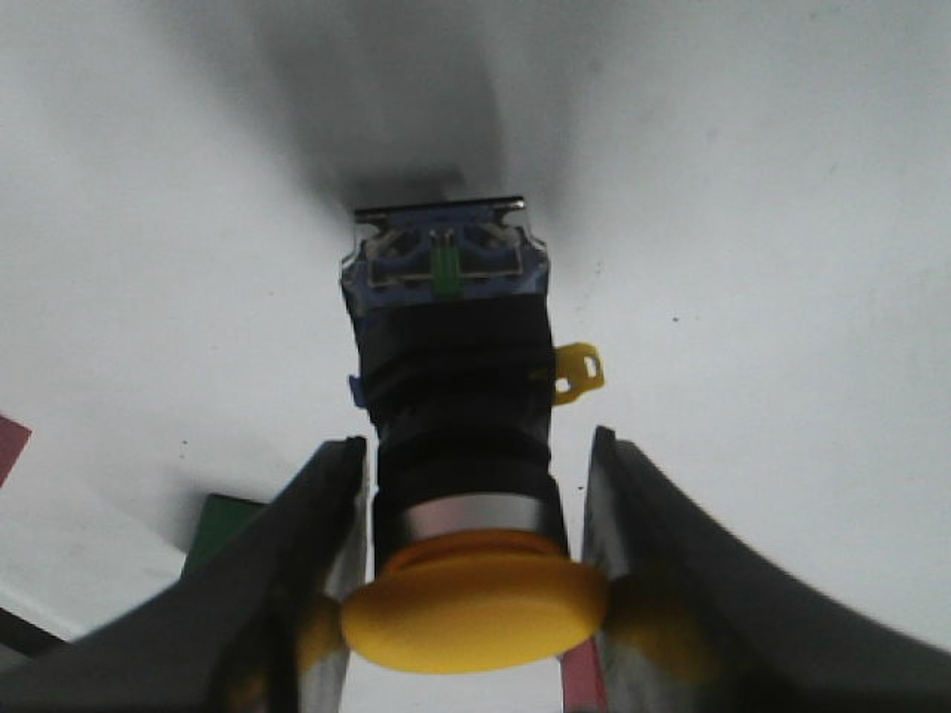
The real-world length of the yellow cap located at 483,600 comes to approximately 3.4 cm.
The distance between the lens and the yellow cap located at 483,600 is 8.7 cm.
